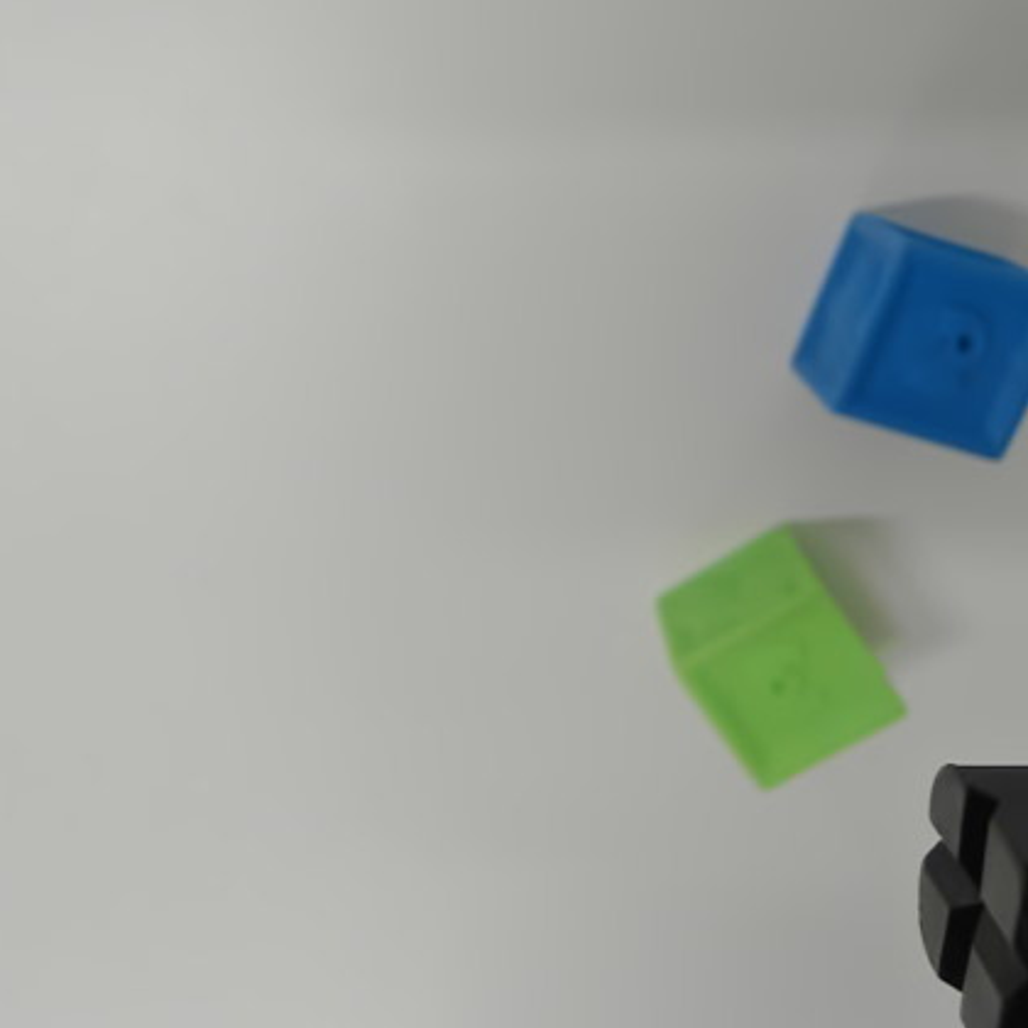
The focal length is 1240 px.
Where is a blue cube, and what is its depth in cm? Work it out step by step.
Location: (933, 331)
Endpoints: (895, 429), (967, 247)
Apparent size = √((967 - 895)² + (429 - 247)²) = 196 px
True size ≈ 5.6 cm
Distance = focal length · true size / apparent size = 1240 · 5.6 / 196 = 35.4 cm
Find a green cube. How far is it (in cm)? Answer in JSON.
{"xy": [779, 657], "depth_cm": 39.9}
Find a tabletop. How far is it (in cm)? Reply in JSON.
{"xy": [199, 314], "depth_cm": 42.1}
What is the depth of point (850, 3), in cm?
38.3
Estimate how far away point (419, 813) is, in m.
0.478
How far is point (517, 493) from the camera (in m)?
0.436
